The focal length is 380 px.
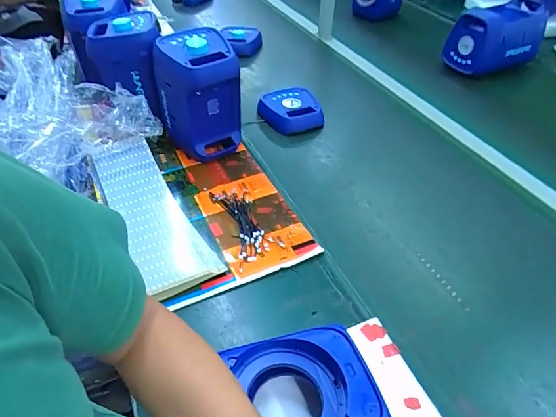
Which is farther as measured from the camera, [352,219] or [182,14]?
[182,14]

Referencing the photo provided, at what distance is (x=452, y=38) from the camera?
1.163 m

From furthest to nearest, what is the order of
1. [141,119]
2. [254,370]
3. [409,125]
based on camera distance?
1. [409,125]
2. [141,119]
3. [254,370]

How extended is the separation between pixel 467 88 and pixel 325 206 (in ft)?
2.272

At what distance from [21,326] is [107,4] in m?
0.938

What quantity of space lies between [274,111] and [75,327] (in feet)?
2.786

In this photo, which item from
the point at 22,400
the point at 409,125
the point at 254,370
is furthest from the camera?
the point at 409,125

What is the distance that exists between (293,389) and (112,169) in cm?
58.9

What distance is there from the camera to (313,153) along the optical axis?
38.10 inches

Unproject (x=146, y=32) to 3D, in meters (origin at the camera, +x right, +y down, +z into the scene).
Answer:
(-0.273, -0.361, 0.783)

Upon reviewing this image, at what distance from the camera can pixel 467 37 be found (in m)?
1.120

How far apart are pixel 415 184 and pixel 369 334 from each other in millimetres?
388

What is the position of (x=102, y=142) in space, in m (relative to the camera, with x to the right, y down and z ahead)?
(-0.392, -0.147, 0.825)

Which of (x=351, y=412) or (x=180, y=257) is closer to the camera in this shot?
(x=351, y=412)

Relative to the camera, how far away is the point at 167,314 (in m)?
0.347

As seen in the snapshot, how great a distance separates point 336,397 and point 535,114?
1073 millimetres

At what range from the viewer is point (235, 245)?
727mm

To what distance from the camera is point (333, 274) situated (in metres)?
0.700

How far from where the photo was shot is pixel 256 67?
122.9 cm

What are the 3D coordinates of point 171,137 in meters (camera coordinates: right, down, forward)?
(-0.254, -0.167, 0.895)

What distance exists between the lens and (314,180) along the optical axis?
907 millimetres

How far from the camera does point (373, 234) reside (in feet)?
2.574

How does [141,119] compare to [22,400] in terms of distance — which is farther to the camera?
[141,119]
